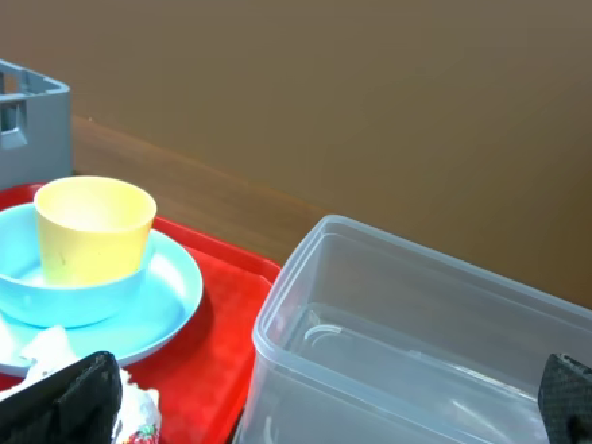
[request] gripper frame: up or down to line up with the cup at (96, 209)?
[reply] down
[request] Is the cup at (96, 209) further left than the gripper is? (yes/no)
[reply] yes
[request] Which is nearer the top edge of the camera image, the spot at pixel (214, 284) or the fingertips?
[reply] the spot at pixel (214, 284)
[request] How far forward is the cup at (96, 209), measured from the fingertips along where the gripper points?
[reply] around 20.9 cm
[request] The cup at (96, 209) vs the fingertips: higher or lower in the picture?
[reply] higher
